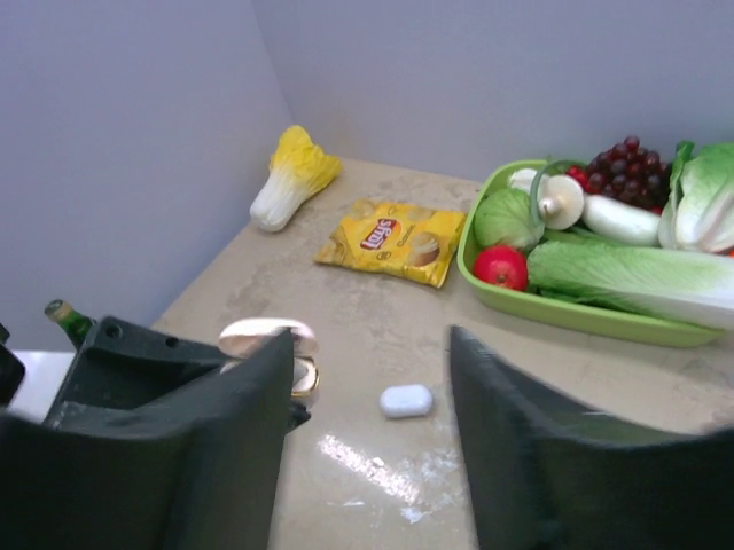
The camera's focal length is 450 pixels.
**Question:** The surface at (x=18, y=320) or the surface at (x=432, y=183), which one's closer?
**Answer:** surface at (x=18, y=320)

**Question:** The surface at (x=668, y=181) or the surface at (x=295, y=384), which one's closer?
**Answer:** surface at (x=295, y=384)

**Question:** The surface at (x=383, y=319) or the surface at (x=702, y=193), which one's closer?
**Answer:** surface at (x=702, y=193)

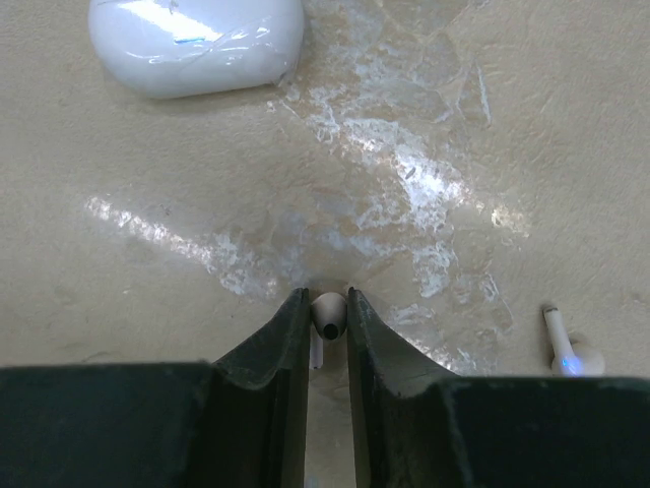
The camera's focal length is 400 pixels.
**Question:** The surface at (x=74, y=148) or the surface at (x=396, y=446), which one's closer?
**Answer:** surface at (x=396, y=446)

